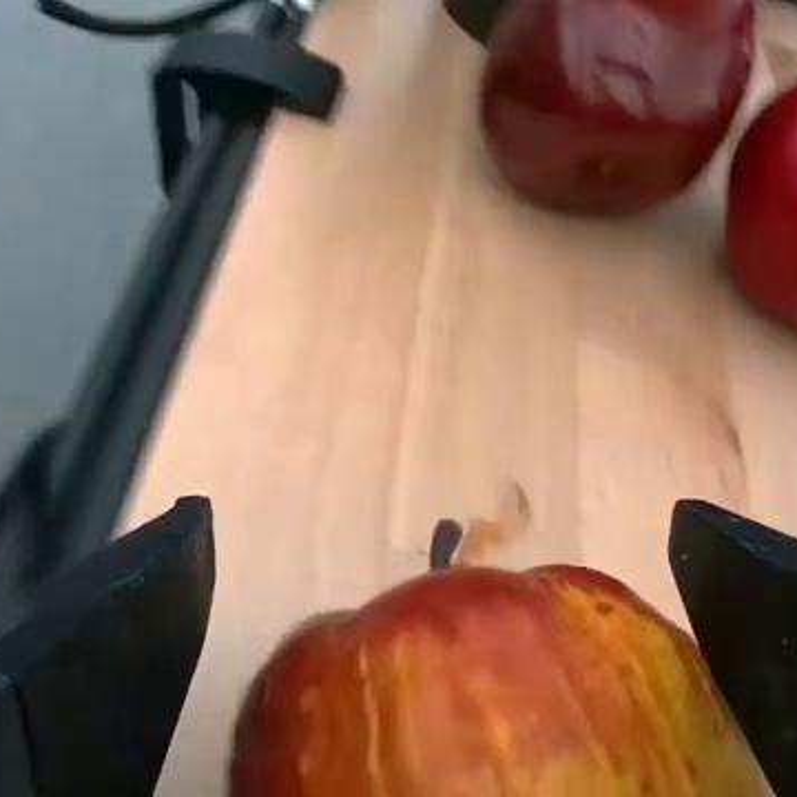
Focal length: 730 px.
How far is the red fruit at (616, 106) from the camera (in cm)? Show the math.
Actual size ≈ 7.2 cm
Opposite edges: (481, 106), (736, 106)
Size in pixels = 736 − 481 = 255 px
Distance from the camera = focal length × actual size / size in pixels = 730 × 7.2 / 255 = 20.6 cm
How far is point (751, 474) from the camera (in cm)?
19.5
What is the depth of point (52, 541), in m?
0.155
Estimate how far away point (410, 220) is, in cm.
22.8
